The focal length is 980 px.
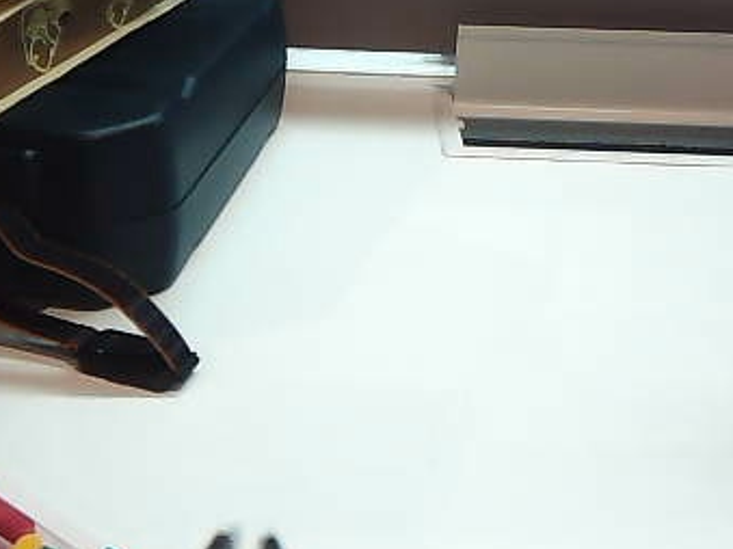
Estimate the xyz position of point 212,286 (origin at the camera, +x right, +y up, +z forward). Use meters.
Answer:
(-0.073, -0.006, 0.466)

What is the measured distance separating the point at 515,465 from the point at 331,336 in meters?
0.10

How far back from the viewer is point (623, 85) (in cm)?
69.2

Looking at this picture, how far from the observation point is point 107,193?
0.41 metres

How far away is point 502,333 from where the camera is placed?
1.450ft

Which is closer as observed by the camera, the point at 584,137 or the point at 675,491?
the point at 675,491

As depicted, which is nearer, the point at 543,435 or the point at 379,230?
the point at 543,435

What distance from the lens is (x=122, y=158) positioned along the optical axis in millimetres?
410

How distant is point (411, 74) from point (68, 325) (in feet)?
1.29

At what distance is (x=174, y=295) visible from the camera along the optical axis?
0.46 m

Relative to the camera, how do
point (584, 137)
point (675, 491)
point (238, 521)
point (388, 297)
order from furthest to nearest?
point (584, 137)
point (388, 297)
point (675, 491)
point (238, 521)

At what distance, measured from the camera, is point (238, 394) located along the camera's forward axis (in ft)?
1.30

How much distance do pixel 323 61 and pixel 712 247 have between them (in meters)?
0.33

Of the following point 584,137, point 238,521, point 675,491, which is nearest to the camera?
point 238,521

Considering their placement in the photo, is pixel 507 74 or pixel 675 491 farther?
pixel 507 74

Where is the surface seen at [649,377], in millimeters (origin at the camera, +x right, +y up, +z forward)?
(118, -42, 419)

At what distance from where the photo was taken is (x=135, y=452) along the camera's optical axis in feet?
1.20

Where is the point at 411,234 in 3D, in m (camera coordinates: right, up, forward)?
(0.024, 0.021, 0.520)

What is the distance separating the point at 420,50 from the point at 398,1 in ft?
0.14

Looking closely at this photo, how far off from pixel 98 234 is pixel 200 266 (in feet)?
0.23

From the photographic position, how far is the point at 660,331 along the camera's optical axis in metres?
0.45

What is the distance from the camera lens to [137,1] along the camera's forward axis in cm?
51.1

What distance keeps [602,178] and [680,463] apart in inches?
10.00
